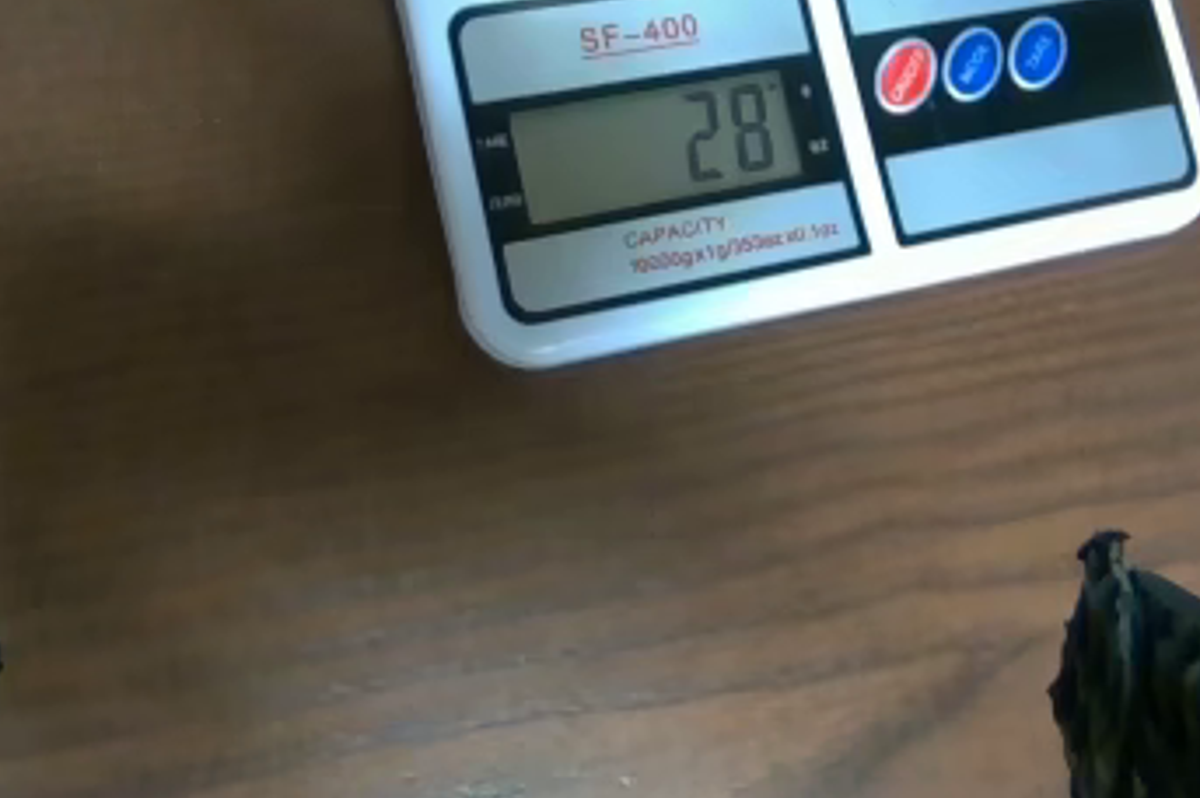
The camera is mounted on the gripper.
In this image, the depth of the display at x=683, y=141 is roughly 20.2 centimeters.
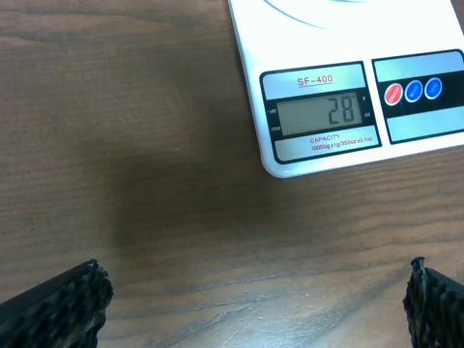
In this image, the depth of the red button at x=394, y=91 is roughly 19.8 centimeters.
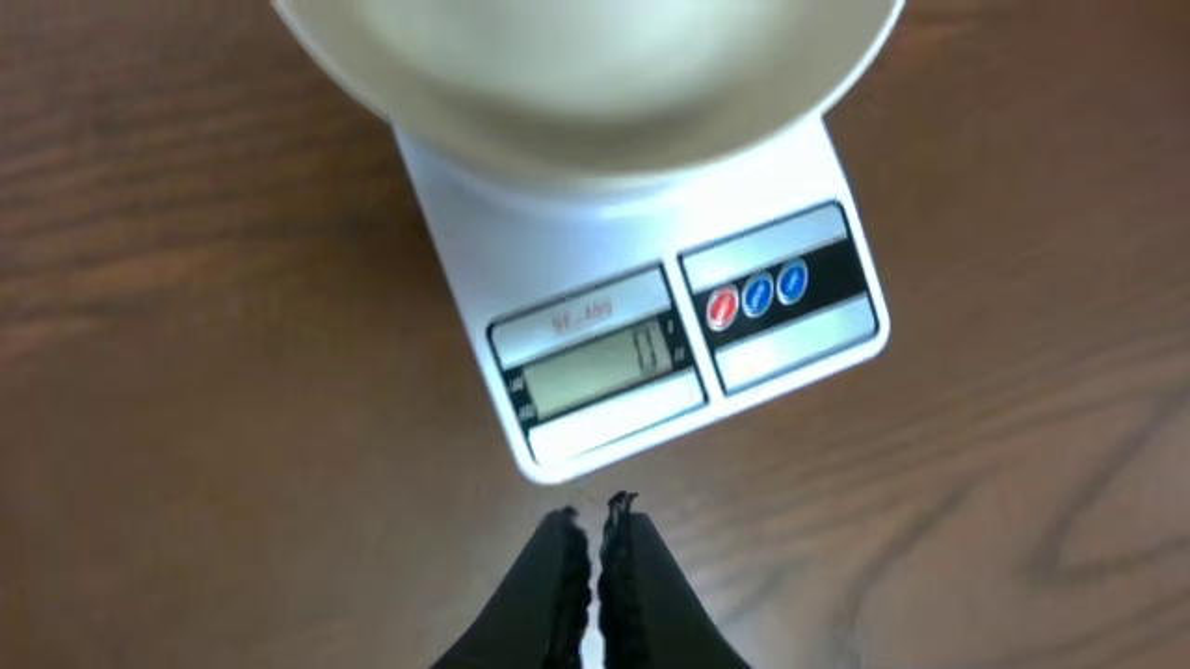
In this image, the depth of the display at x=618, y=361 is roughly 21.8 centimeters.
